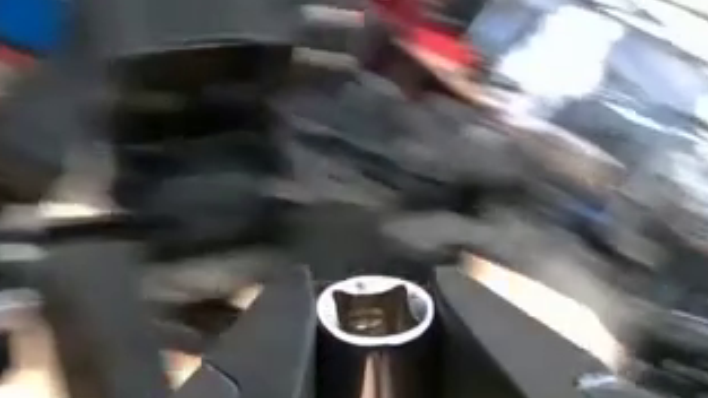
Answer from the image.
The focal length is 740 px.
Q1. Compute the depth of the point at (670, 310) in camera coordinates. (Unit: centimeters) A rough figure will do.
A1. 43

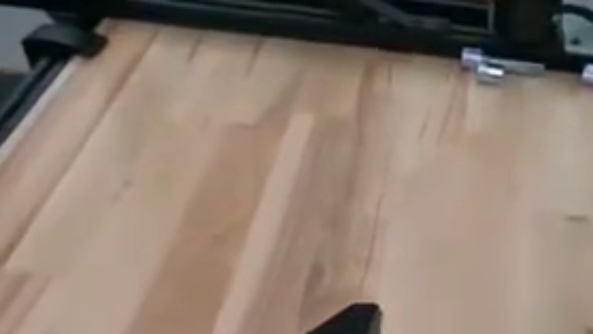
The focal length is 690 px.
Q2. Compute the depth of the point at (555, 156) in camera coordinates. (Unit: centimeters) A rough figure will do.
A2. 49

